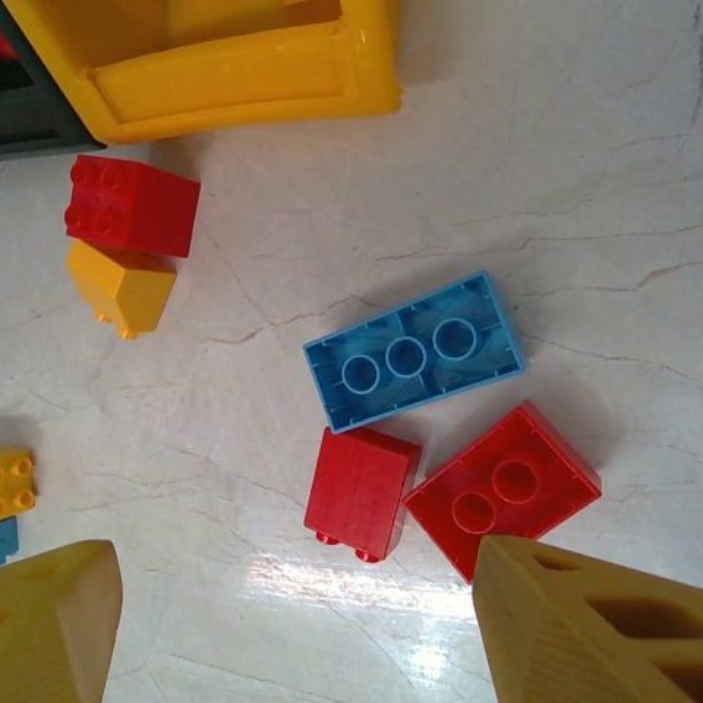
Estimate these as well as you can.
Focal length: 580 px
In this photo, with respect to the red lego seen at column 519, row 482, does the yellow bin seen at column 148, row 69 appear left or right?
Left.

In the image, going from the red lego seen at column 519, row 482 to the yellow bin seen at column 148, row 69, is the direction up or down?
Up.

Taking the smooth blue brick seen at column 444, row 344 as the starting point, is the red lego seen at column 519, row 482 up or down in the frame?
Down.

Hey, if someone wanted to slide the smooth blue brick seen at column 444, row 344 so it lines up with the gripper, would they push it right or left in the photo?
Left.

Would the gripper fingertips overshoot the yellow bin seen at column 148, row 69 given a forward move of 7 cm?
No.

